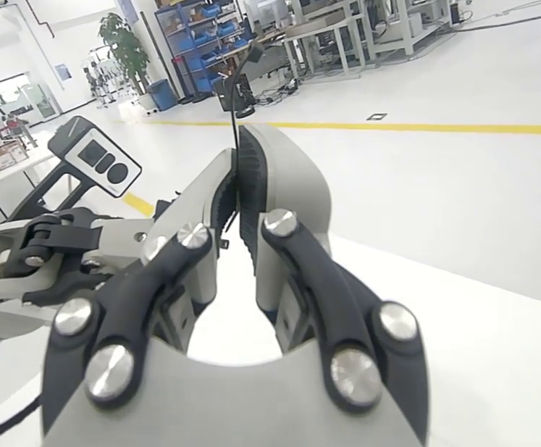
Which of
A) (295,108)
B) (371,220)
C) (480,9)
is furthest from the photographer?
(480,9)

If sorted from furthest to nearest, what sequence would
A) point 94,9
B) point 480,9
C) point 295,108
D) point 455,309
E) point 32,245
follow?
point 94,9 > point 480,9 > point 295,108 > point 455,309 > point 32,245

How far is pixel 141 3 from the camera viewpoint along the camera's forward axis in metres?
3.696

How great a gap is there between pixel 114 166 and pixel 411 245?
1.378m

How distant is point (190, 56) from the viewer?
4.332 meters

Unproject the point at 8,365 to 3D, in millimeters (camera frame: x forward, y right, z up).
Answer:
(1617, -1258, -651)

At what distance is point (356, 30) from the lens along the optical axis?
334.2 cm

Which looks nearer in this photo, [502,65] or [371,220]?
[371,220]

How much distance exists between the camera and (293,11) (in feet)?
11.696

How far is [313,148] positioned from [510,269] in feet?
4.697

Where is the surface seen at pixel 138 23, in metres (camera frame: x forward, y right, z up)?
(4.050, -1.957, 2.944)

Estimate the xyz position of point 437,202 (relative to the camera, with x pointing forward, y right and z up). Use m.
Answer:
(1.578, 0.747, 0.121)

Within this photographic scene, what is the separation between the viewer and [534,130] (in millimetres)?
1749

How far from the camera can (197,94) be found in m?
4.650

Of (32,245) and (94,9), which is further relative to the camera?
(94,9)

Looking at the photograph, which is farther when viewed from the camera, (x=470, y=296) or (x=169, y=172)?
(x=169, y=172)

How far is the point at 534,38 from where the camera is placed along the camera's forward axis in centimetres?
264.6

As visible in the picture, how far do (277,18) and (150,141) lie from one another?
7.388 ft

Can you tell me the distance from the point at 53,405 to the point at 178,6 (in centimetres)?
499.4

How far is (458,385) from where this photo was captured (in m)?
0.356

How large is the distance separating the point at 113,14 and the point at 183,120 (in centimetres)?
231.3

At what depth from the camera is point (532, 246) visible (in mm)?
1278

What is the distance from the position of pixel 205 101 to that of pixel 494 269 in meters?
4.305
